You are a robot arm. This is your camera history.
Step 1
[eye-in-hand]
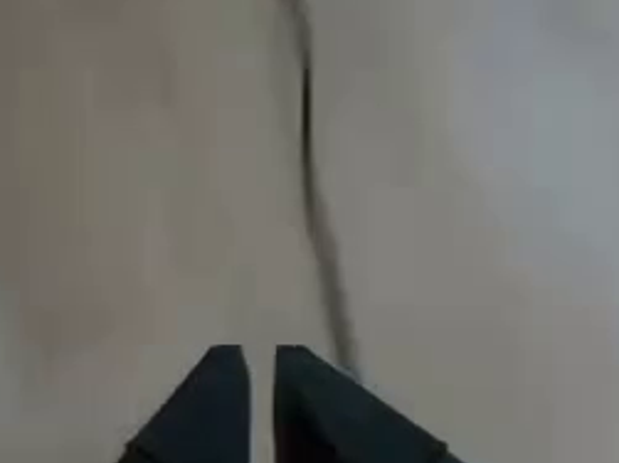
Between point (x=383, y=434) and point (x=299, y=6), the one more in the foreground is point (x=383, y=434).
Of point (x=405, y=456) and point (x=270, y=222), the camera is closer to point (x=405, y=456).
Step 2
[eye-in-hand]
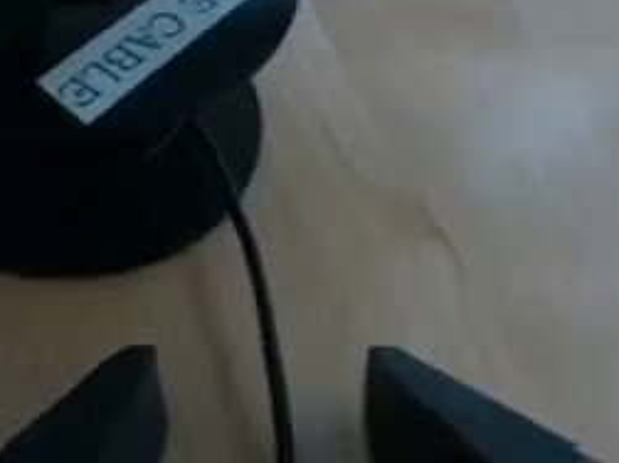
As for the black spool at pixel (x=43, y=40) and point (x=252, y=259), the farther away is point (x=252, y=259).
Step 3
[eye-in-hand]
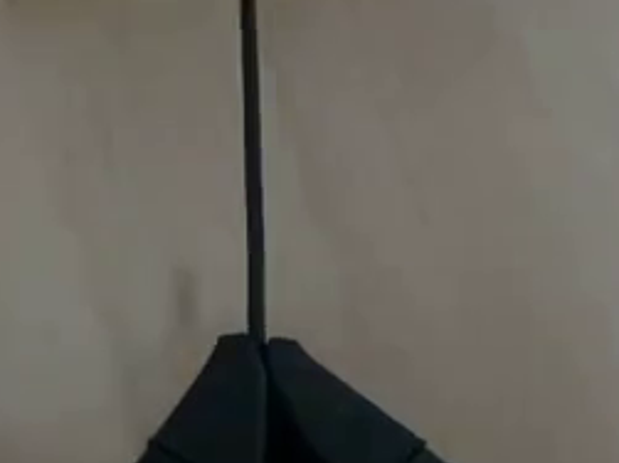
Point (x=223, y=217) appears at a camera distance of 137 millimetres.
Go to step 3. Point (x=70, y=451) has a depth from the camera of 126 millimetres.
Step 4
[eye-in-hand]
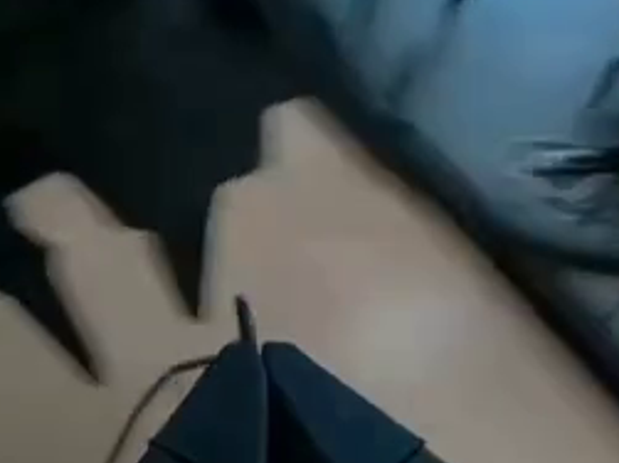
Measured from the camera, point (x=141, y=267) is 391 millimetres away.
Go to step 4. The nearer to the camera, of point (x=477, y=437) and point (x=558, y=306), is point (x=477, y=437).
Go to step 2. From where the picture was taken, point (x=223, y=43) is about 100 millimetres away.
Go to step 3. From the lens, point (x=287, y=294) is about 137 millimetres away.
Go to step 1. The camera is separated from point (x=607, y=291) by 228 millimetres.
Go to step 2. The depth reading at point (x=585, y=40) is 163 millimetres.
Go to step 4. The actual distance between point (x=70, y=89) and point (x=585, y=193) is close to 2151 millimetres.
